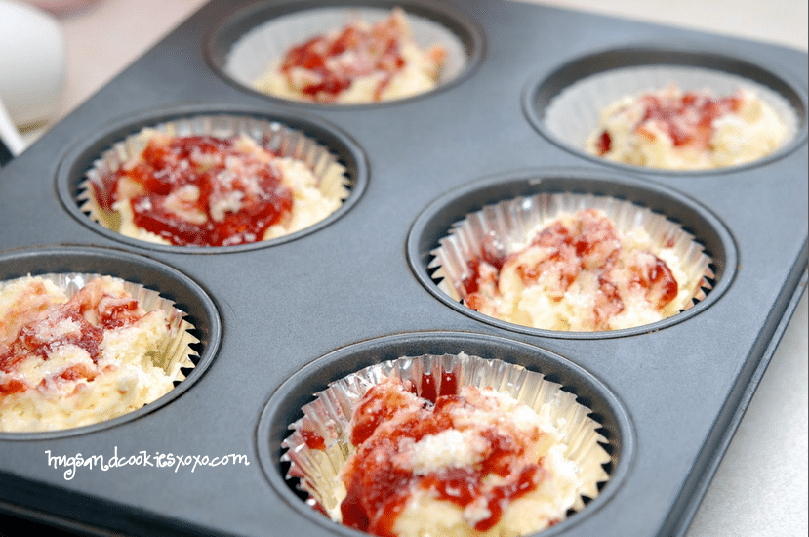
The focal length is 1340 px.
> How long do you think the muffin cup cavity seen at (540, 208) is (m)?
I'd guess 0.073 meters.
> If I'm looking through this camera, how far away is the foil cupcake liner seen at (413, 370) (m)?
Close to 0.261 meters.
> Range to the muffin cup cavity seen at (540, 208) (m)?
Maybe 0.312 meters.
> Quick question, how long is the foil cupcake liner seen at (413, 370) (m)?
Around 0.057 meters, longest side.
